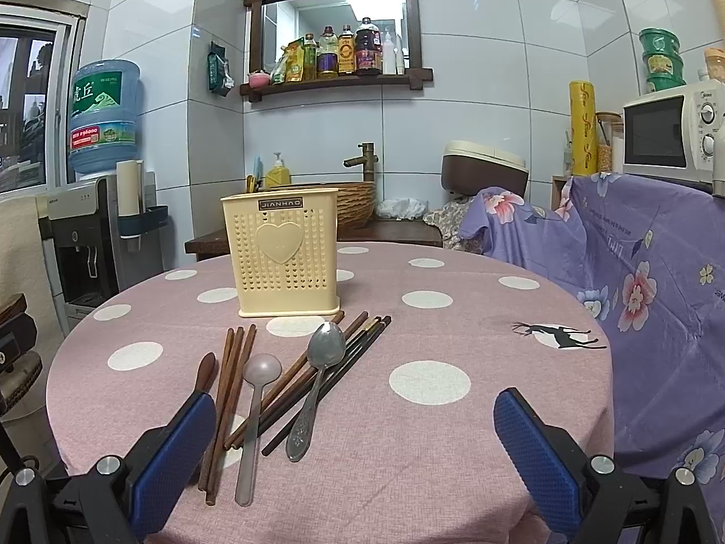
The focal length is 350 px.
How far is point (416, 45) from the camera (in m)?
1.061
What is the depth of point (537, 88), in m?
1.054
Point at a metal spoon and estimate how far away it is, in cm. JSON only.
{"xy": [326, 347], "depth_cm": 31.1}
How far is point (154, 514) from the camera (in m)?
0.060
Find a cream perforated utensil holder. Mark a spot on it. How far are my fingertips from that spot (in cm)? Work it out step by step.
Where the fingertips would meet: at (356, 388), depth: about 12.9 cm
Cream perforated utensil holder: at (282, 235), depth: about 39.9 cm
Forward = object depth - fingertip depth = 39.9 - 12.9 = 27.0 cm
Right of the fingertips: about -8.5 cm
Down from the fingertips: about -10.4 cm
Distance = sqrt(forward^2 + right^2 + down^2) = sqrt(27.0^2 + (-8.5)^2 + (-10.4)^2) = 30.2 cm
